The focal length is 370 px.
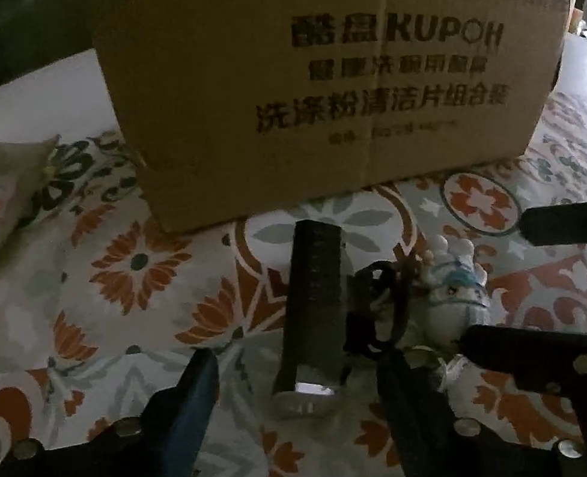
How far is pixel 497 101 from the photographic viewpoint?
0.166 meters

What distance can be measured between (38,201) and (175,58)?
16.7 centimetres

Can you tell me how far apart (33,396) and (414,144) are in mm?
214

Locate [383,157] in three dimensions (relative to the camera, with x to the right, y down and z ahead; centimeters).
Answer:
(4.3, -4.0, 17.4)

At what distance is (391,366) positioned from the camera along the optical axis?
0.102 metres

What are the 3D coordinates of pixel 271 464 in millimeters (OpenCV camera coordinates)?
(-8, 76, 108)

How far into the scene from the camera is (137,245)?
0.572 ft

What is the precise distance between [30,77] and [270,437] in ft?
1.857

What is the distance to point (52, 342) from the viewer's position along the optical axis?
13.9 centimetres

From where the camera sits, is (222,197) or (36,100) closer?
(222,197)

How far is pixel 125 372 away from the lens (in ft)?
0.428

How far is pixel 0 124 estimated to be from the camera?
30.7cm

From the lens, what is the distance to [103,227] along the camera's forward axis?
0.184 m

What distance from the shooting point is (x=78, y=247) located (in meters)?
0.176

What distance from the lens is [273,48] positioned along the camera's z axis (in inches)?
4.62

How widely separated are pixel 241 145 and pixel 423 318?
97 mm

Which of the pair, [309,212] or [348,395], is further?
[309,212]

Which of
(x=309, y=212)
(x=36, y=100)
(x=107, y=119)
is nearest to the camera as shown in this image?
(x=309, y=212)

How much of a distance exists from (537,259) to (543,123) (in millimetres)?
169

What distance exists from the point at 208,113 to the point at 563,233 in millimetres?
156

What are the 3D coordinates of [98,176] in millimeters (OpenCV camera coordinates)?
(-127, -42, 216)

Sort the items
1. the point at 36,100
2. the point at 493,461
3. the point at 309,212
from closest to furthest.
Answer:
the point at 493,461 → the point at 309,212 → the point at 36,100

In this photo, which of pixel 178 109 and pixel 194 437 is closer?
pixel 194 437
